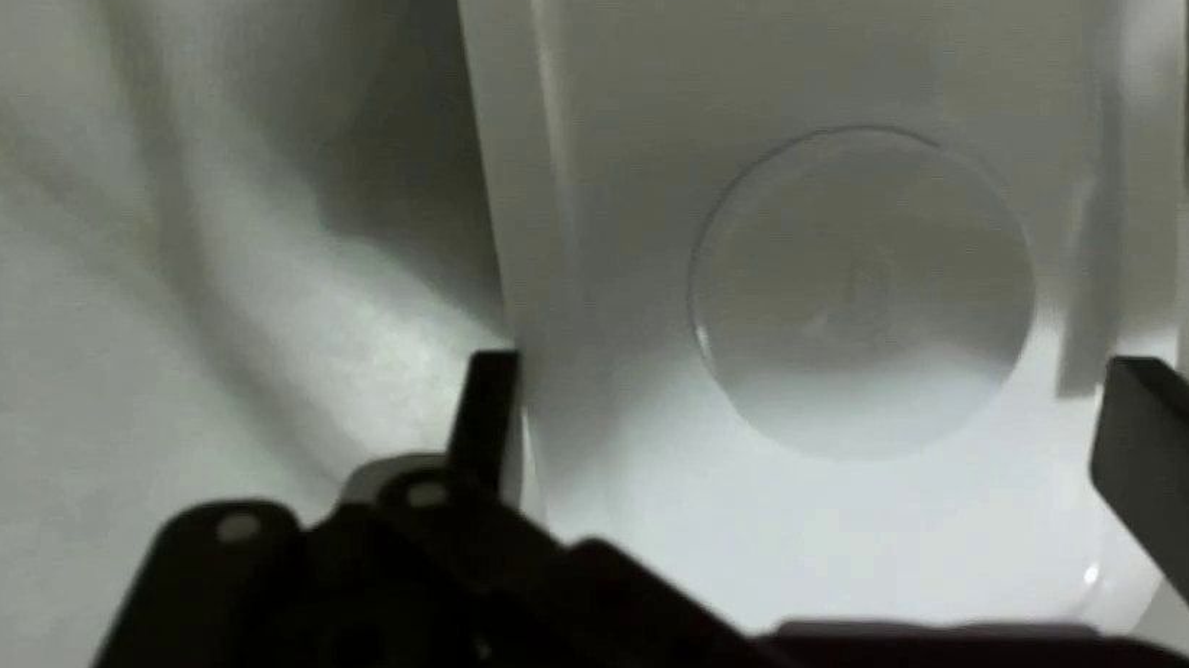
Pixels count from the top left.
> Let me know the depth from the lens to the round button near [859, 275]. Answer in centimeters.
Roughly 18 cm
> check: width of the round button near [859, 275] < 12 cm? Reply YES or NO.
YES
